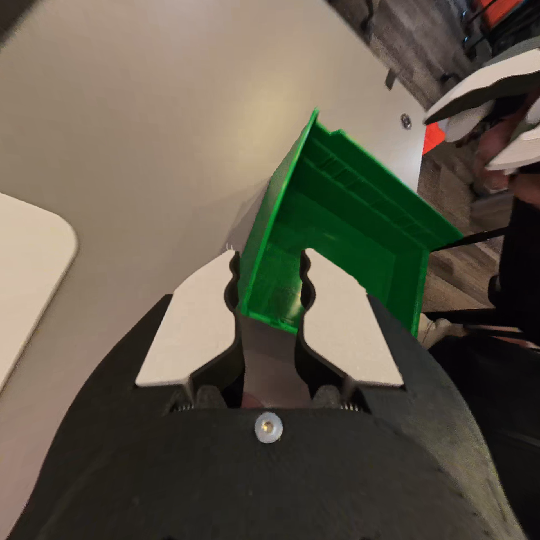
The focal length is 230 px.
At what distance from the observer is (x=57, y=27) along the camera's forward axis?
0.718 feet

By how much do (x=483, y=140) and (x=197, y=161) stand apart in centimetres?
30.9

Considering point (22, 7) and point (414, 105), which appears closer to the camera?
point (22, 7)

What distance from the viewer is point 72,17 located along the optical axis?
0.738ft

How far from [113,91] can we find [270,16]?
273 mm

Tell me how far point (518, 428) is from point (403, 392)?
0.42 metres

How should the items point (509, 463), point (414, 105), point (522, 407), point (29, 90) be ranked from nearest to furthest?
point (29, 90) < point (509, 463) < point (522, 407) < point (414, 105)

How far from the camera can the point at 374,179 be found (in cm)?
27.6

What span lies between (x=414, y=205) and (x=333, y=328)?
0.968ft

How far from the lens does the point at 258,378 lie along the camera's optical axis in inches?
10.79

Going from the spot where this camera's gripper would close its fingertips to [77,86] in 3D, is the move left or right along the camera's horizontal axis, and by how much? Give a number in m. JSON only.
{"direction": "left", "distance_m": 0.189}

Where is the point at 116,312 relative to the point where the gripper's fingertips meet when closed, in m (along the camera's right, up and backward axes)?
(-0.148, -0.051, -0.075)

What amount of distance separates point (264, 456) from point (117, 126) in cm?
30.7

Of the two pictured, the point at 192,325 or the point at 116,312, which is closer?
the point at 192,325

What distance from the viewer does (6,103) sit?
0.20m

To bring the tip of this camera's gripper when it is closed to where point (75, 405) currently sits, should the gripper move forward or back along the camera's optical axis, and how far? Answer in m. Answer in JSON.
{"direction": "back", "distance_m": 0.086}

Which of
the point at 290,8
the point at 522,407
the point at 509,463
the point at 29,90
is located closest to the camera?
the point at 29,90

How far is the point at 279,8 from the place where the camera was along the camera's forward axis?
1.144 ft

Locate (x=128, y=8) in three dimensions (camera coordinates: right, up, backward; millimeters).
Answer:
(-156, 288, -249)

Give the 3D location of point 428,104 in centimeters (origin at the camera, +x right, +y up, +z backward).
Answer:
(136.0, 142.1, -194.1)

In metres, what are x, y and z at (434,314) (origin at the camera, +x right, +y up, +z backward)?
(0.464, -0.125, -0.639)

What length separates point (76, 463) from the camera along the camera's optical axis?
0.154 ft

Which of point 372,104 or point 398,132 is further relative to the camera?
point 398,132

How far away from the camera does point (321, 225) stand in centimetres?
34.0

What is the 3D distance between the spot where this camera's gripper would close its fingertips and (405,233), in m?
0.29

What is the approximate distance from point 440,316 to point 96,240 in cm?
78.4

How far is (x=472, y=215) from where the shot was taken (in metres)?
2.08
